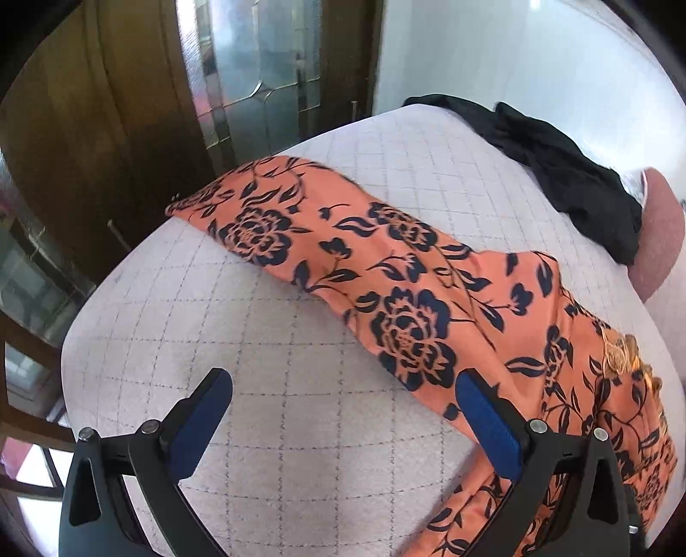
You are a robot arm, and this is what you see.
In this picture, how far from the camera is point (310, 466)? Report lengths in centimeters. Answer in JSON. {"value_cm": 13.6}
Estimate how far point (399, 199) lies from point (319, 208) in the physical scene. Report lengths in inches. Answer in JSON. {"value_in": 3.3}
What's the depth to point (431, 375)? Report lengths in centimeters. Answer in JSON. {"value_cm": 16.0}
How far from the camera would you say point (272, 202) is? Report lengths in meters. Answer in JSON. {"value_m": 0.236}
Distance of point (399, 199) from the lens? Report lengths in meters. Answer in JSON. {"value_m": 0.251}
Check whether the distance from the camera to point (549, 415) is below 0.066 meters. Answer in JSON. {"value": false}
